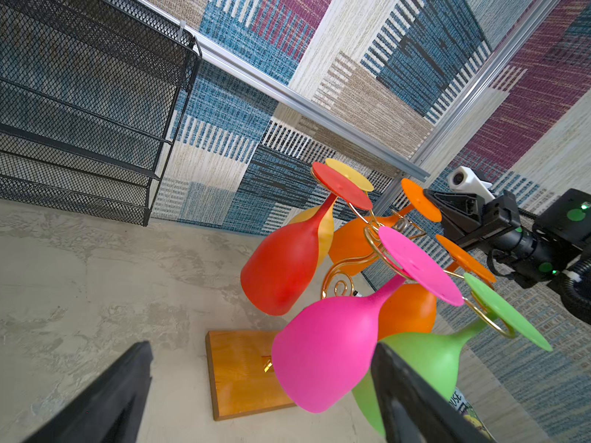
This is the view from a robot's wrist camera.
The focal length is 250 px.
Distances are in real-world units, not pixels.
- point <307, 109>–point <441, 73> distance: 17.8 in
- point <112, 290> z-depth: 15.3 in
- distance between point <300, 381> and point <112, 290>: 13.9 in
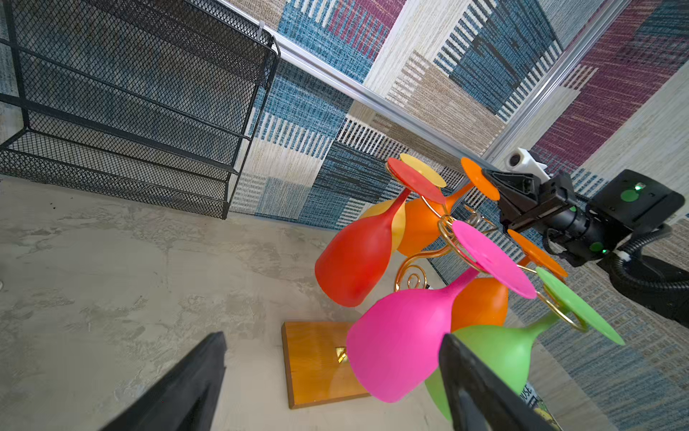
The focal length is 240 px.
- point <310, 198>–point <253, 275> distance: 11.2 in
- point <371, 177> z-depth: 29.7 in
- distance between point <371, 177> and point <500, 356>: 22.2 in
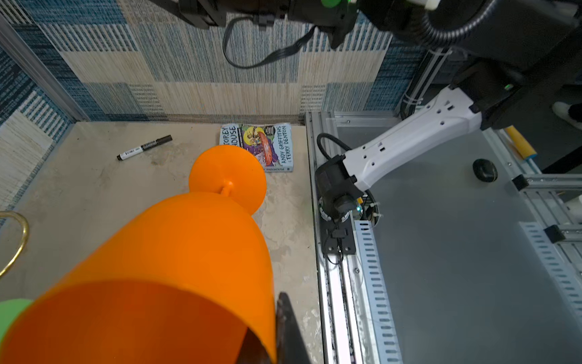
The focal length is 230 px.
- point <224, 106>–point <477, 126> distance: 23.6 in
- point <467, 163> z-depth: 25.4 in
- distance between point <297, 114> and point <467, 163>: 19.0 in
